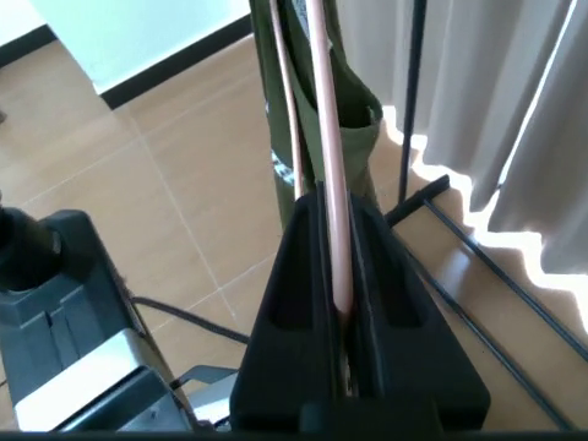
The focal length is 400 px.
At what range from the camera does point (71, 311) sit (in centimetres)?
45.9

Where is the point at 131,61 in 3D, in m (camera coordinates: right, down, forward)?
(-0.694, -0.677, 1.715)

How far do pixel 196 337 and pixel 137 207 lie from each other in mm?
568

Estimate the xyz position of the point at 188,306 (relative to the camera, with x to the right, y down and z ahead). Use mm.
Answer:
(-328, 268, 1239)

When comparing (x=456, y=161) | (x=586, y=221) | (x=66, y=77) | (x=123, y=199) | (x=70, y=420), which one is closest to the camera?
(x=70, y=420)

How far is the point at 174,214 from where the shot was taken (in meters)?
1.43

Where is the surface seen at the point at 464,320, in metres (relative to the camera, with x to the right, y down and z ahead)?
(0.445, 0.261, 1.026)

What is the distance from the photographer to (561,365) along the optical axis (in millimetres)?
926

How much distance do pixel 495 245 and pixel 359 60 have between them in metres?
0.67

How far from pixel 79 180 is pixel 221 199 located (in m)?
0.65

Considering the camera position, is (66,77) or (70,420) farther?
(66,77)

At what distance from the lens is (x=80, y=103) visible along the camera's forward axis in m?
1.86

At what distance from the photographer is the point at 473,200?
44.61 inches

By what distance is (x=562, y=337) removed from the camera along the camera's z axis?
953 millimetres

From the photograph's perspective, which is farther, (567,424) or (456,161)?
(456,161)

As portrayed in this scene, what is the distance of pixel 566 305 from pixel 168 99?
5.300 ft

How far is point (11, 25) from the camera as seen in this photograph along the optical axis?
6.836ft

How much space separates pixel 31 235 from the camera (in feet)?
1.49

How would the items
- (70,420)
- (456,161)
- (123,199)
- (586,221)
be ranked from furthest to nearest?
(123,199), (456,161), (586,221), (70,420)

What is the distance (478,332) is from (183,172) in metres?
1.13

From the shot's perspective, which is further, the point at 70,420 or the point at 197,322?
the point at 197,322

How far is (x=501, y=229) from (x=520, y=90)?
44.4 cm

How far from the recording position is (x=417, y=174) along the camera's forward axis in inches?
50.08
